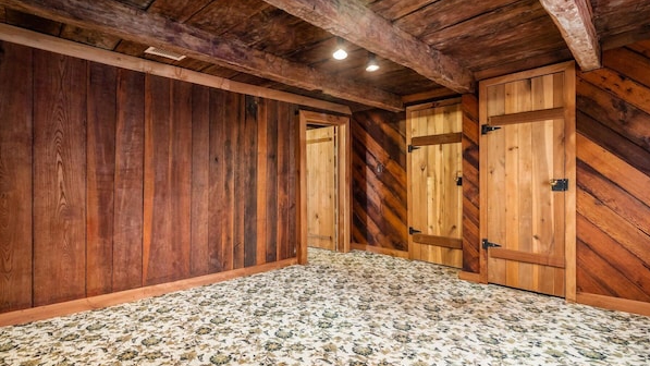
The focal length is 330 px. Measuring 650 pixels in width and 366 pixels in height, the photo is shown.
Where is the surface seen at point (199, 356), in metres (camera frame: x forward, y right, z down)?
(1.97, -0.74, 1.03)

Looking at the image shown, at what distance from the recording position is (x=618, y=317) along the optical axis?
2.49 m

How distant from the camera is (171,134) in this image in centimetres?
324

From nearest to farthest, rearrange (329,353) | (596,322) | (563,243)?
(329,353)
(596,322)
(563,243)

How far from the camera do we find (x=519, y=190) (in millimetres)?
3190

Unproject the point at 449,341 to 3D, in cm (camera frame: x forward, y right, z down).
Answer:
(213, 80, 103)

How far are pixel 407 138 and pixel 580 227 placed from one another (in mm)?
2242

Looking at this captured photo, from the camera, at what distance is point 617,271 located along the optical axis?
104 inches

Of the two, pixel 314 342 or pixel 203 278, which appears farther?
pixel 203 278

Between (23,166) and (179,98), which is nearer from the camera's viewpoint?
(23,166)

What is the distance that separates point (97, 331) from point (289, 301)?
1.39 m

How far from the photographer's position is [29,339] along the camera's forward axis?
2207 mm

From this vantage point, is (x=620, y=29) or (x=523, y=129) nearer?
(x=620, y=29)

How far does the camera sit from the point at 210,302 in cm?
289

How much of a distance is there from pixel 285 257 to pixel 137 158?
78.3 inches

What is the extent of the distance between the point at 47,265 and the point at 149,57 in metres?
1.89

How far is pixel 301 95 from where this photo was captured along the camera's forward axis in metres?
4.26

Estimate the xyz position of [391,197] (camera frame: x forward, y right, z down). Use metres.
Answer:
(4.76, 0.96, 0.21)

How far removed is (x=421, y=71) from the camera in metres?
2.72

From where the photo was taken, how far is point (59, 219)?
8.66 ft

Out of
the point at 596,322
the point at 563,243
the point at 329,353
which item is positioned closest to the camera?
the point at 329,353

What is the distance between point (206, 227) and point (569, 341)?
3172mm

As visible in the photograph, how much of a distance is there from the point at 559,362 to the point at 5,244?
12.3 feet
